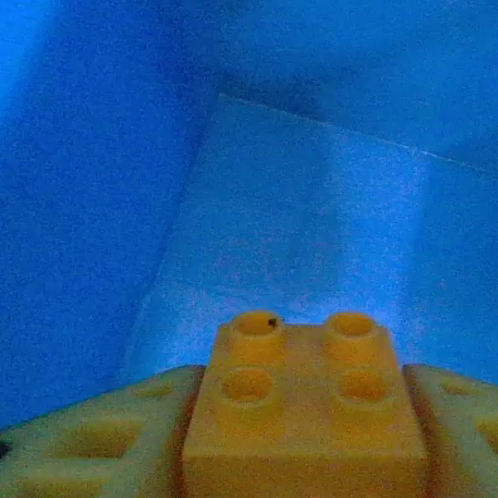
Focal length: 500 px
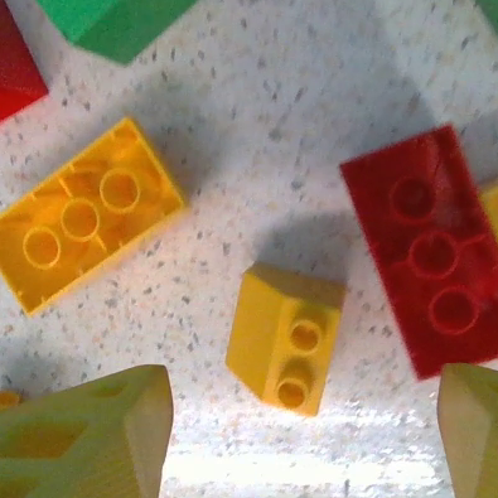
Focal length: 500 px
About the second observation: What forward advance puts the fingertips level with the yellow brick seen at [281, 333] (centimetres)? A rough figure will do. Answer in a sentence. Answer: The gripper's remaining advance to be level with the yellow brick seen at [281, 333] is 4 cm.
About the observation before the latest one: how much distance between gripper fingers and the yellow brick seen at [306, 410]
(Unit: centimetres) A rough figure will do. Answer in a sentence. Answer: Measured at the fingertips, my distance to the yellow brick seen at [306, 410] is 2 cm.
